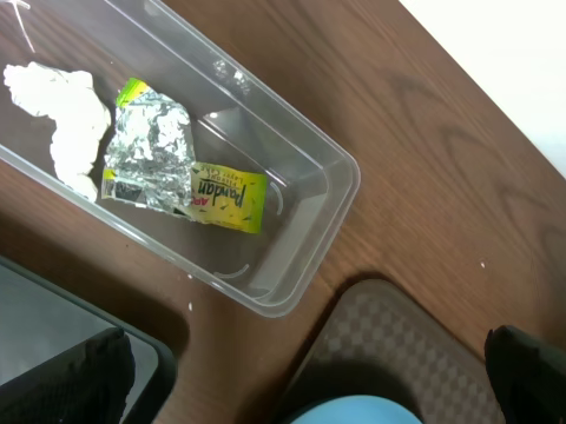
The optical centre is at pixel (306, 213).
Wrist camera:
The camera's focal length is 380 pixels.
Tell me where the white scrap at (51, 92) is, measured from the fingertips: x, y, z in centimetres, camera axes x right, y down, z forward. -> -18.2, -12.0, 17.6
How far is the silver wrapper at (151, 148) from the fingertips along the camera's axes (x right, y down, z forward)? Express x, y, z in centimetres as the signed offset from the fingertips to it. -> -12.0, -8.4, 20.2
